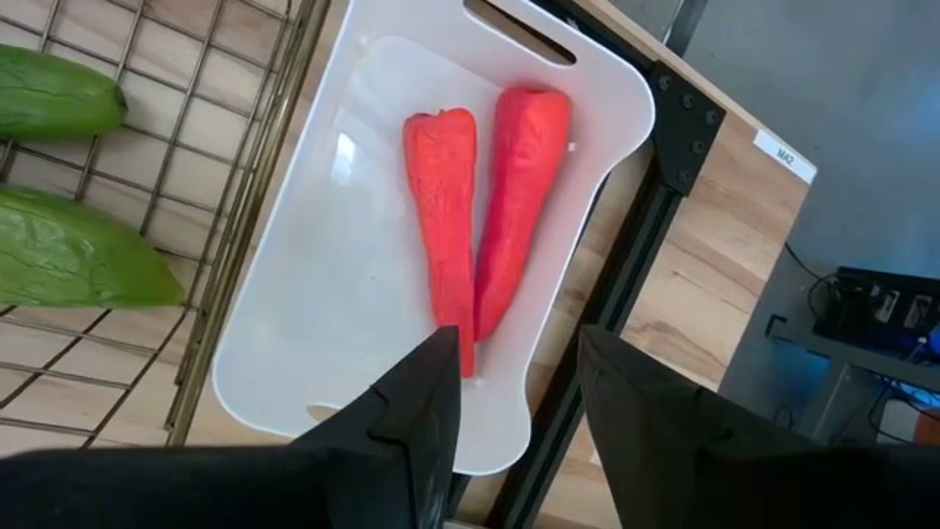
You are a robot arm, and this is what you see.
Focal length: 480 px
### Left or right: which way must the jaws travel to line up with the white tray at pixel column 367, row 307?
In this image, the white tray at pixel column 367, row 307 sits on the gripper's left.

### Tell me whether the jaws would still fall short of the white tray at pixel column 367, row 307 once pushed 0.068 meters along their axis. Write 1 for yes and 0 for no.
1

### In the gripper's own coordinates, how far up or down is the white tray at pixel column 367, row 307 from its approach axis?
The gripper's vertical error to the white tray at pixel column 367, row 307, expressed in its own frame, is 0.059 meters down.

